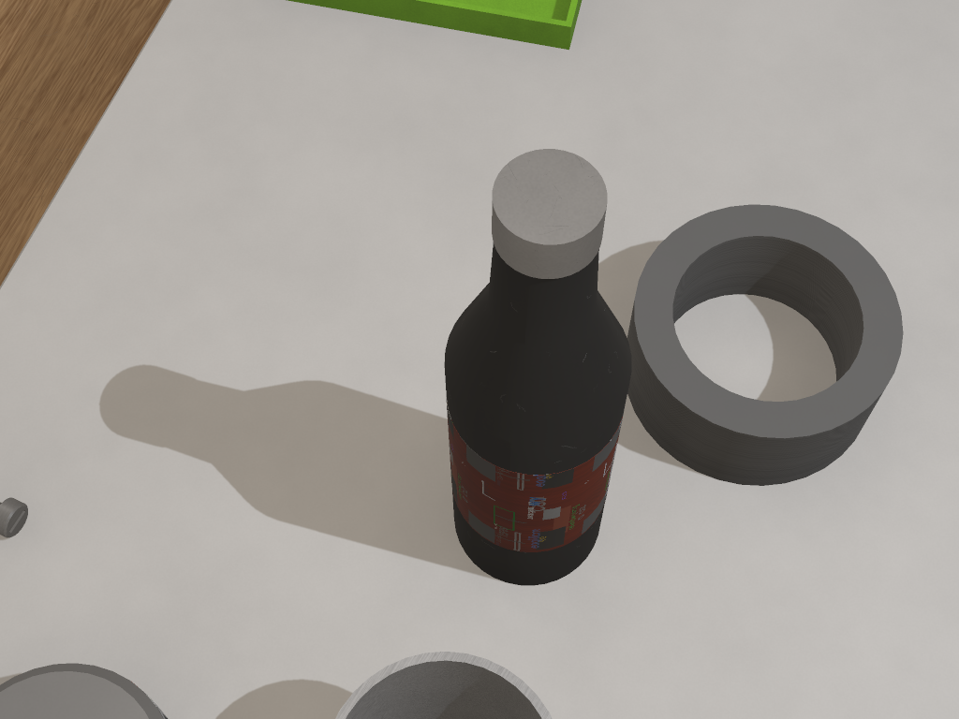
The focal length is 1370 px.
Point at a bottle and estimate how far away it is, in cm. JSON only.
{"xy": [537, 378], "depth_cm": 40.5}
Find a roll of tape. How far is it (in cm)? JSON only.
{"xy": [787, 275], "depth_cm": 58.6}
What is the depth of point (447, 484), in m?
0.57
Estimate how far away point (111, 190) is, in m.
0.64
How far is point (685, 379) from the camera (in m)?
0.54
